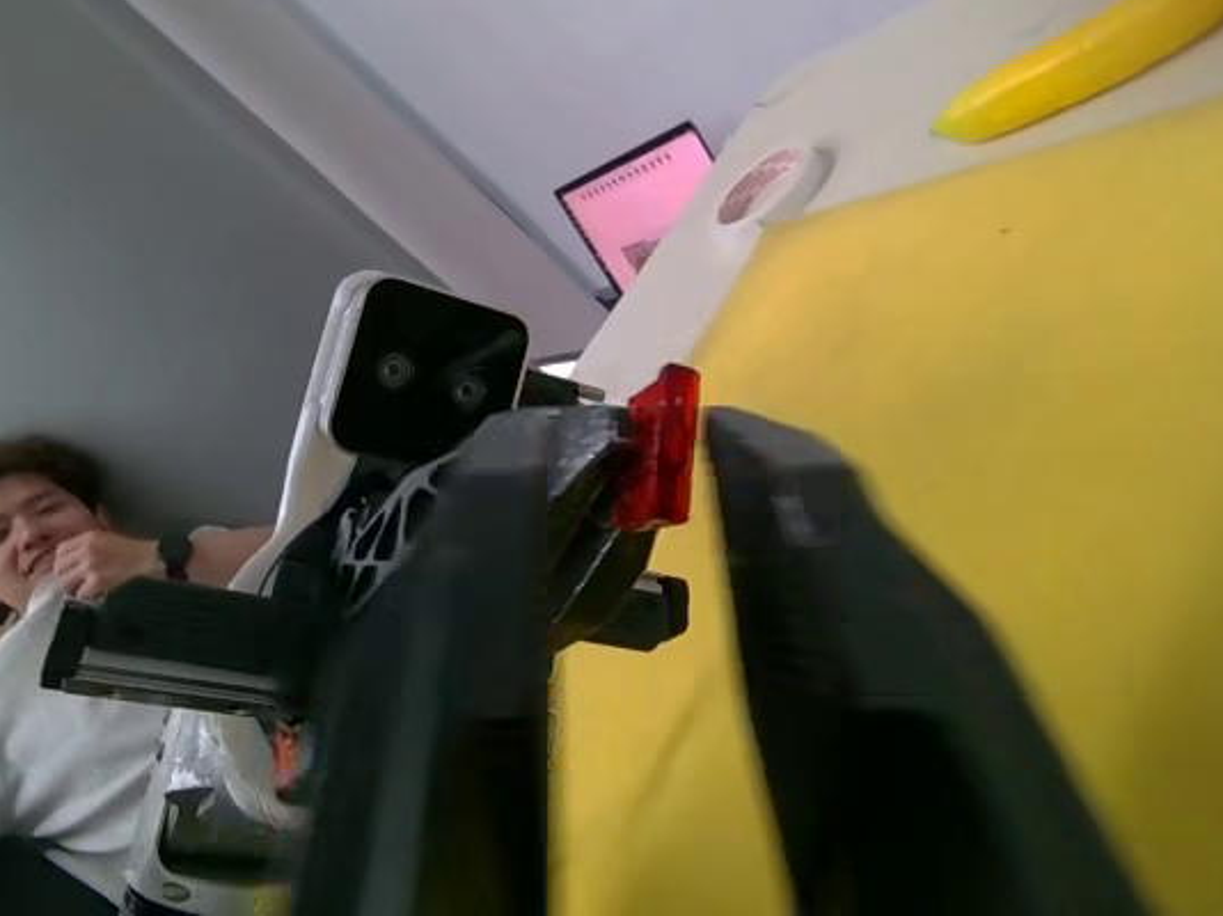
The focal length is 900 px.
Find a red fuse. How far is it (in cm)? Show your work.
Pixel: (658, 445)
Endpoints: (650, 528), (665, 368)
Size in the image = sqrt((665 - 650)**2 + (528 - 368)**2) = 161 px
Physical size ~ 1.8 cm
Distance = focal length * physical size / size in the image = 900 * 1.8 / 161 = 10.1 cm
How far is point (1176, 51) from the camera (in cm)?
43.0
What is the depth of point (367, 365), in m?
0.206
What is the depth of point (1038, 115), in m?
0.476
